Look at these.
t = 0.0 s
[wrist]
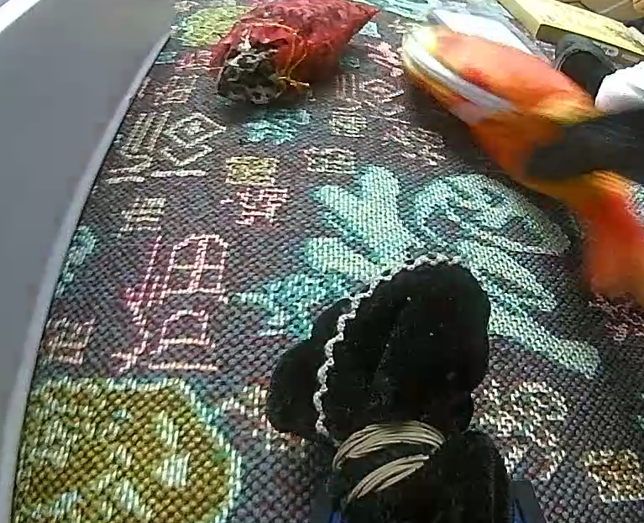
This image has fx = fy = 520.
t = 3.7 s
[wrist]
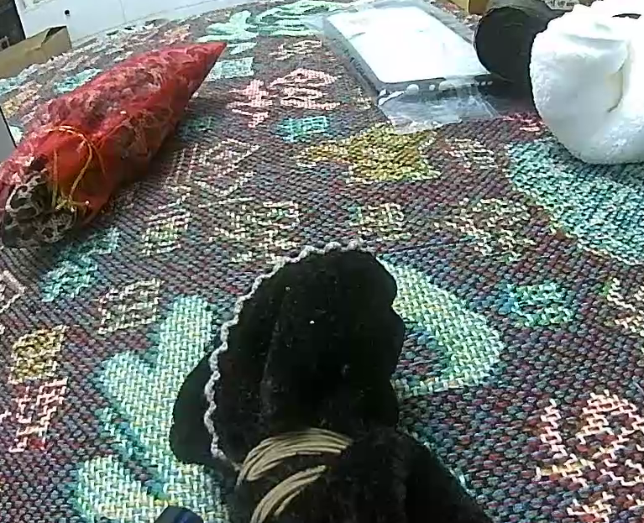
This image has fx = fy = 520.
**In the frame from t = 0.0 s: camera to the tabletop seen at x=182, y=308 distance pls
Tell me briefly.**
Somewhere near 0.183 m.

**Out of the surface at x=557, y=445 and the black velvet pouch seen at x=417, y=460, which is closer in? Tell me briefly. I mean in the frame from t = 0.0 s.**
The closer one is the black velvet pouch seen at x=417, y=460.

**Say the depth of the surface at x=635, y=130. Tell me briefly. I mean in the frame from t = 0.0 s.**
The surface at x=635, y=130 sits about 0.125 m away.

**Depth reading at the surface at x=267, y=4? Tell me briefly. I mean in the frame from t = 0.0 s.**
Maybe 0.286 m.

